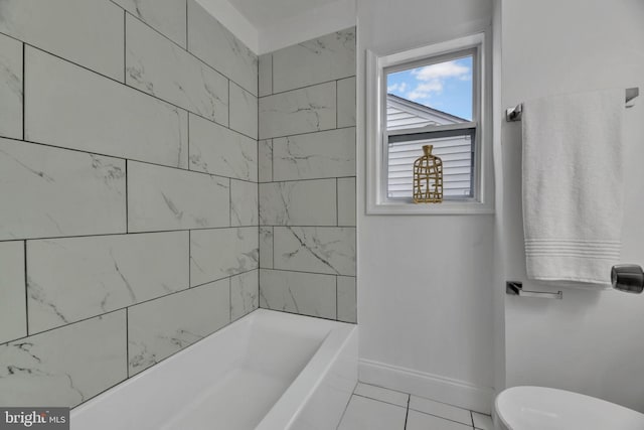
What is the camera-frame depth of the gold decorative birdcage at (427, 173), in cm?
166.6
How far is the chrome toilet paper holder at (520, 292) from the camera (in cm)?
125.4
